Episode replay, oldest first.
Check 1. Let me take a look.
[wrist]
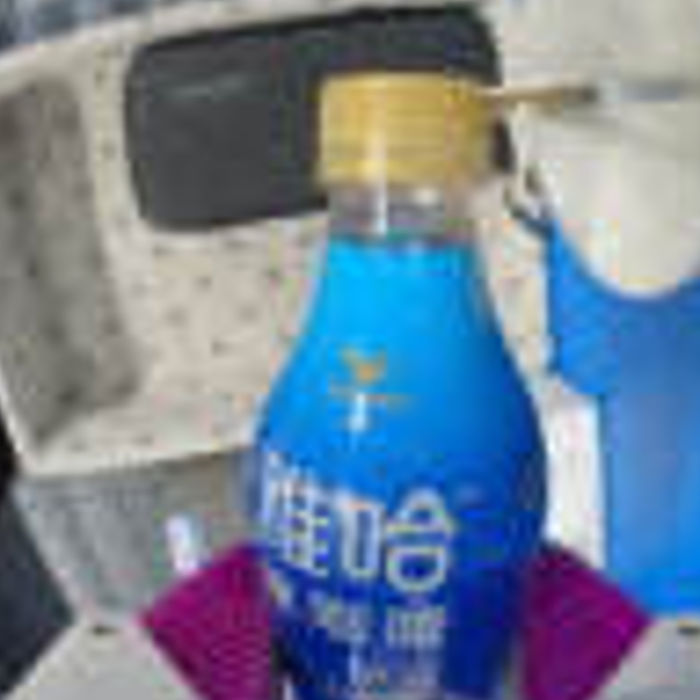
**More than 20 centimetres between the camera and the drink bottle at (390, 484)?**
No.

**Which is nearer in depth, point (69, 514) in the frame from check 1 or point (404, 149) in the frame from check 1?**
point (404, 149) in the frame from check 1

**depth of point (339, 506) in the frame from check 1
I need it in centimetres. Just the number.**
8.9

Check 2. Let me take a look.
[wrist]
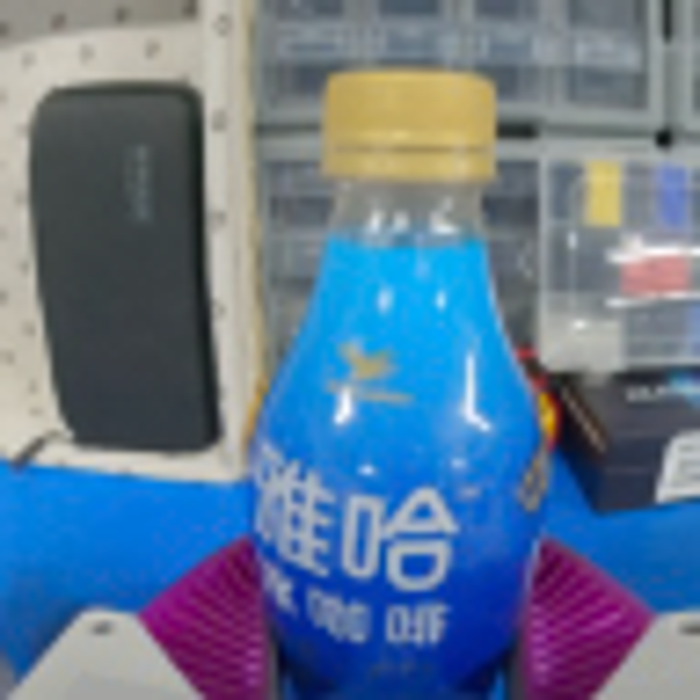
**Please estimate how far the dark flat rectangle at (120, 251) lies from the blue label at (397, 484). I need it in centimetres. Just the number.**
28.7

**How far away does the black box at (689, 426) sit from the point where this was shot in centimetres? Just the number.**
32.5

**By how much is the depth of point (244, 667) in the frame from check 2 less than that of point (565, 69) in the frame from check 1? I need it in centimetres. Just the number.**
4.8

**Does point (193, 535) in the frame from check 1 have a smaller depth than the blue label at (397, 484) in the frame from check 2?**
No.

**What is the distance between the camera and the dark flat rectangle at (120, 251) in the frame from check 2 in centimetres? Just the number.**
33.1

